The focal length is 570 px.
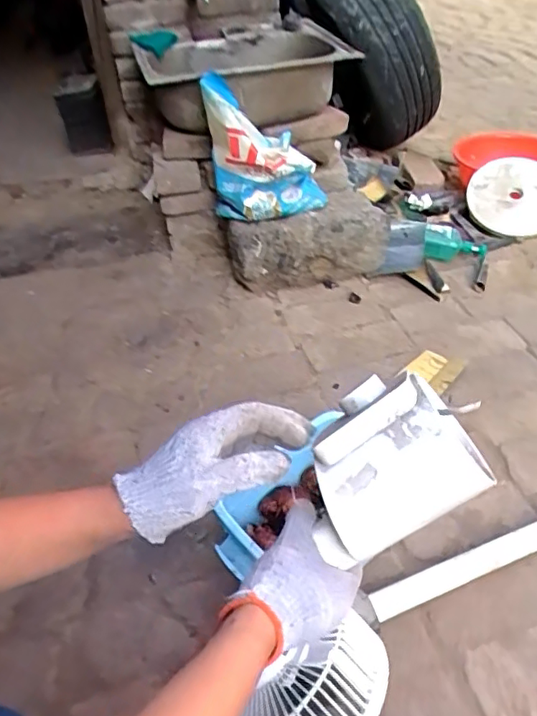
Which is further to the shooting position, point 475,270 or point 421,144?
point 421,144

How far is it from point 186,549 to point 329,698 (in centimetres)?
40.3

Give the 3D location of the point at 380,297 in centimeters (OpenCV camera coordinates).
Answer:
(28.6, -15.5, 145.6)

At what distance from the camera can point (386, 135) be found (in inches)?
85.85

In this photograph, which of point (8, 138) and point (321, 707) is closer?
point (321, 707)

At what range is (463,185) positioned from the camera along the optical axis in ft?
6.410

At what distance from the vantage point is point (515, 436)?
109.7 cm

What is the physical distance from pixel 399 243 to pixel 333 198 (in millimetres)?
217

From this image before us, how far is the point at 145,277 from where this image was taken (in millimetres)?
1593

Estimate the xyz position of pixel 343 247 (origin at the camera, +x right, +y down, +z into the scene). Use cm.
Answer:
(19.0, -28.0, 144.3)

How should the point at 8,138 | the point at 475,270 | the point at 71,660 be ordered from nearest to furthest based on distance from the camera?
the point at 71,660, the point at 475,270, the point at 8,138

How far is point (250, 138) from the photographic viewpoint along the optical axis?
4.404 feet

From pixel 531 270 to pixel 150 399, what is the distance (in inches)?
41.54

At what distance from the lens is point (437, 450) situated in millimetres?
393

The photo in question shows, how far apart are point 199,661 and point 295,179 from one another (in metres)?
1.196

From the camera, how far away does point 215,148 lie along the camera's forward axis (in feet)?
4.638

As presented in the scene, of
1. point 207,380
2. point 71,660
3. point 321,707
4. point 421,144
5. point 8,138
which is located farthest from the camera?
point 421,144

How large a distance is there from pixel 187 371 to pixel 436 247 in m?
0.787

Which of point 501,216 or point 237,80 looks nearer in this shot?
point 237,80

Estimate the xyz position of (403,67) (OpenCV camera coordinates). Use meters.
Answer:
(0.477, -1.024, 2.005)

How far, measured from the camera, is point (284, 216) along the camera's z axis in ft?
4.616

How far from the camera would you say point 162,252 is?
1.650 meters

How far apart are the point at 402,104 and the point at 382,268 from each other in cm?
96.4
